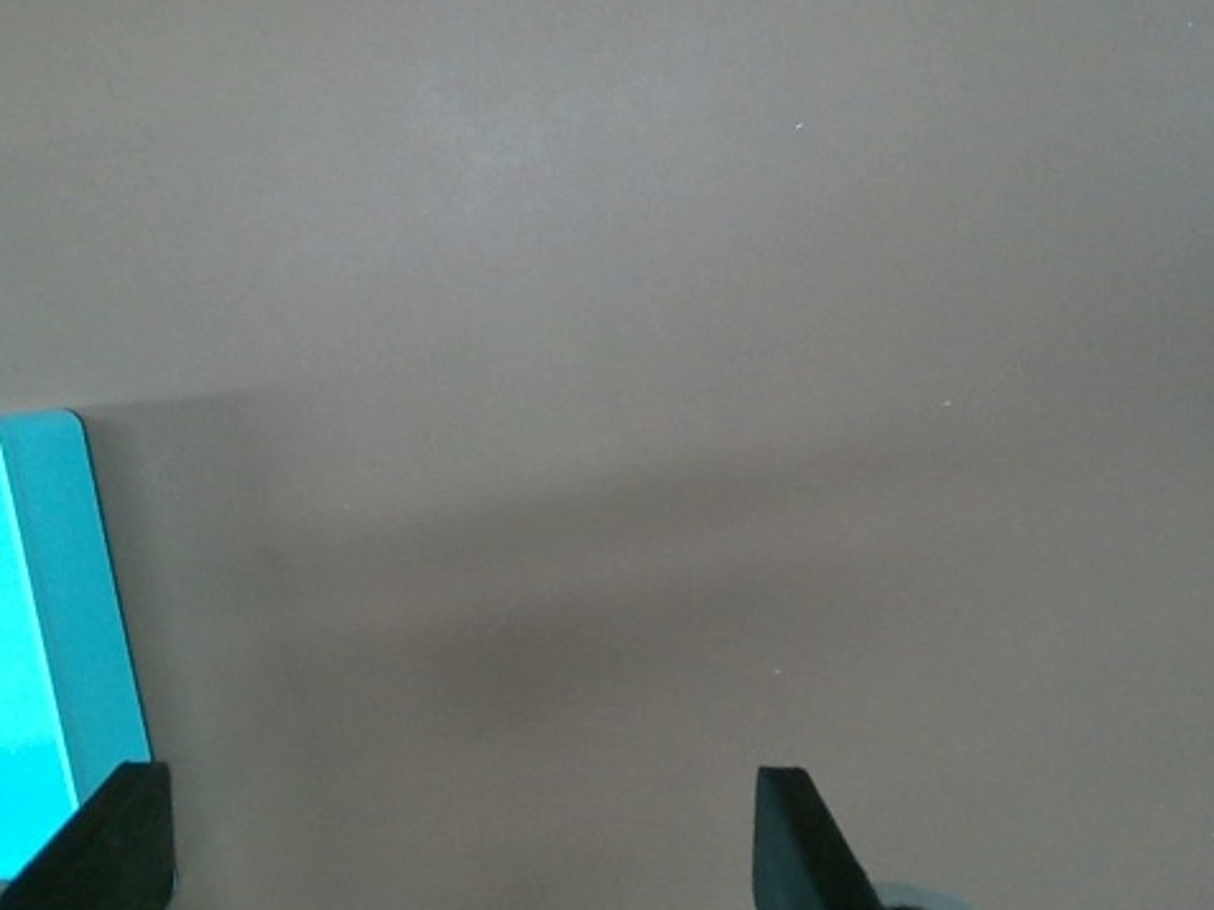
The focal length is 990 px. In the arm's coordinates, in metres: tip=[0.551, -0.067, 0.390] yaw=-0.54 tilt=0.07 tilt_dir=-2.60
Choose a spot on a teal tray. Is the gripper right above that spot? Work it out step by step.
Teal tray: pixel (62, 554)
Spot straight below the gripper: (536, 416)
Error right in the picture ≈ -0.248 m
Error up in the picture ≈ -0.060 m
Picture right, in the arm's axes = (cos(yaw), sin(yaw)) = (cos(-0.54), sin(-0.54)) = (0.858, -0.514)
Picture up, in the arm's axes = (-sin(yaw), cos(yaw)) = (0.514, 0.858)
Move = error right * picture right + error up * picture up = -0.248 * (0.858, -0.514) + (-0.060) * (0.514, 0.858) = (-0.244, 0.076) m
New position = tip + move = (0.551, -0.067) + (-0.244, 0.076) = (0.307, 0.009) m
Length of the move = sqrt((-0.244)^2 + 0.076^2) = 0.256 m
Lined up (within 0.02 m)? 0.256 >= 0.02, so no
